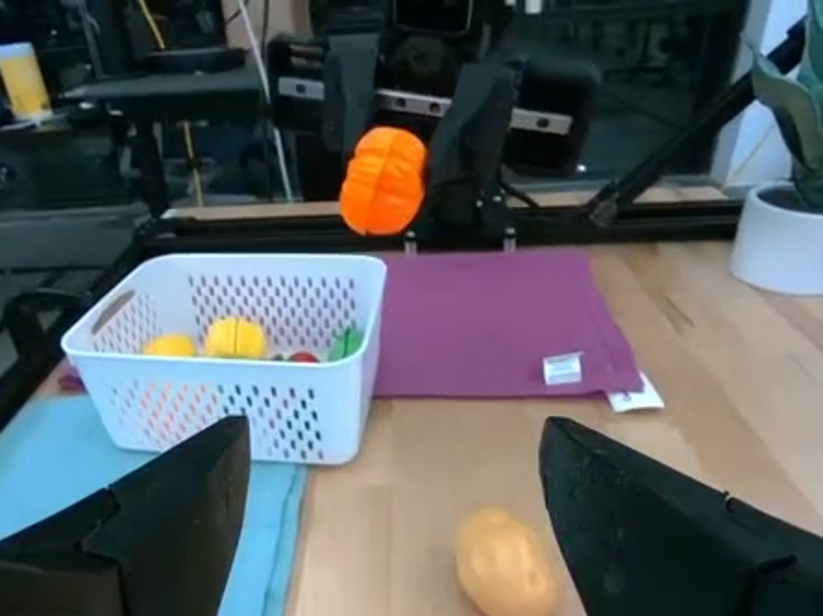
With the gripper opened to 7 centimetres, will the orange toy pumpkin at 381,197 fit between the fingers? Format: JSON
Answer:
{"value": true}
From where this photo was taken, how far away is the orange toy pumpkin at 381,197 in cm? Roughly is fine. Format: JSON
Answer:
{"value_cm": 28}
